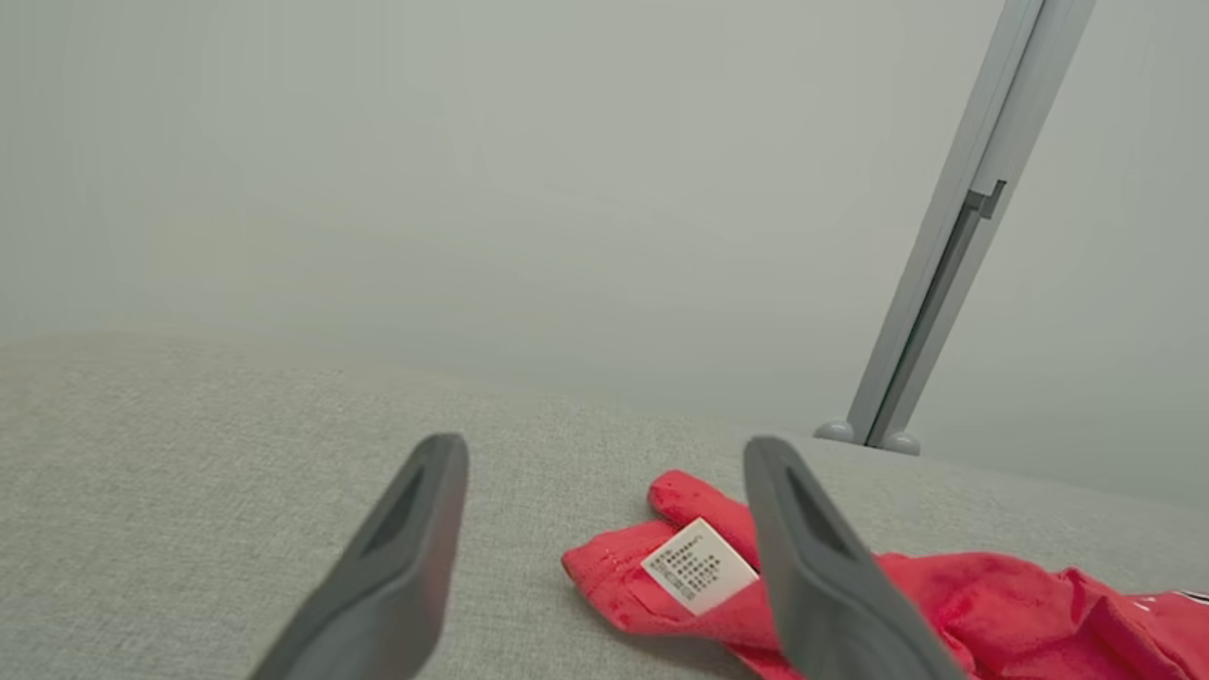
The small white tag @ [698, 568]: how wide? Answer in a sentence. Answer: Measured across, the small white tag @ [698, 568] comes to 2.9 cm.
